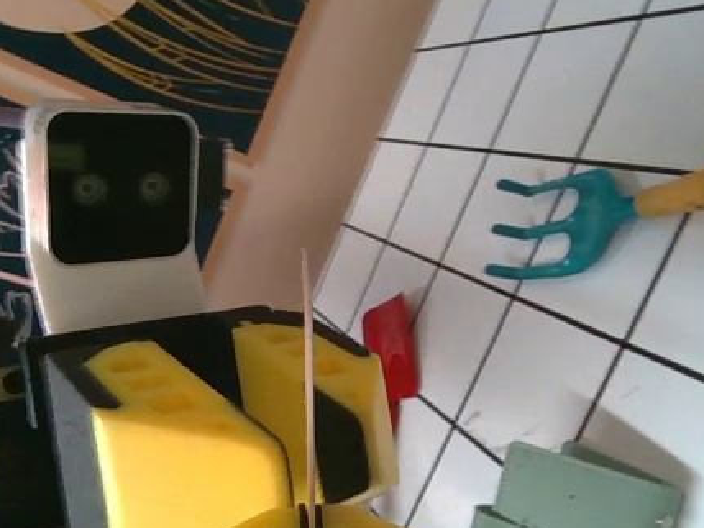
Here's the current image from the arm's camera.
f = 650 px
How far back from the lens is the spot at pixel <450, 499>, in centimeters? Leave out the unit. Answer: 44.3
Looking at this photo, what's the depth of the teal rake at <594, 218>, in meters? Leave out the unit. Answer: 0.408
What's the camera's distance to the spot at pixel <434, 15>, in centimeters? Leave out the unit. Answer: 71.2
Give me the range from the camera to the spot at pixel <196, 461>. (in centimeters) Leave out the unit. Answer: 11.3
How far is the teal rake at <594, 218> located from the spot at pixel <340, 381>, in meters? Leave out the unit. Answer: 0.308
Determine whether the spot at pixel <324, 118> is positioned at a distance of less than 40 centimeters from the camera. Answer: no
